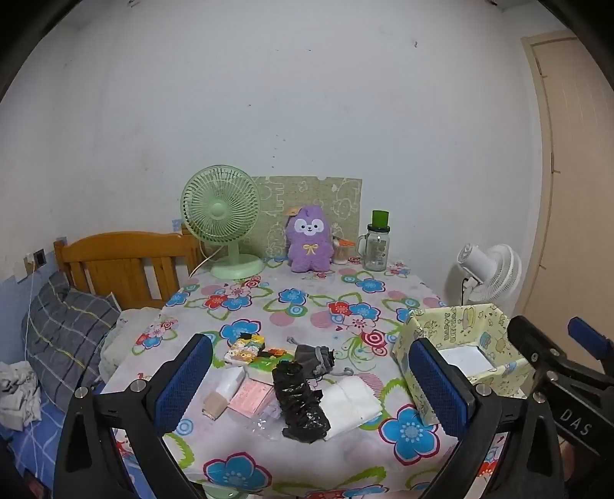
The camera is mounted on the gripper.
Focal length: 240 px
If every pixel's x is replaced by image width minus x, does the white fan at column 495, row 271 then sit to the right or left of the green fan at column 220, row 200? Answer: left
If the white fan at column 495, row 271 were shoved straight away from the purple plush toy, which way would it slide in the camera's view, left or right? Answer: right
